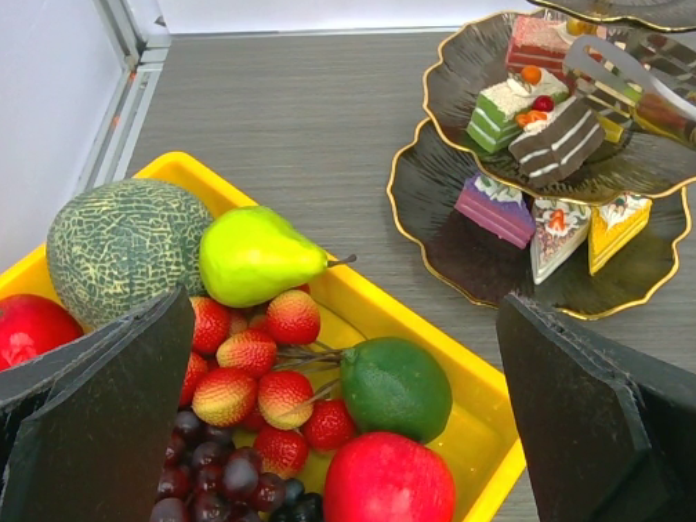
Say the depth of the point at 497,28. Measure in cm. Leave out the unit.
41.1
Measured from the camera, is the point at 397,75 farther than the point at 148,325?
yes
The point at 675,275 nearer to the lens than the point at 275,517?
no
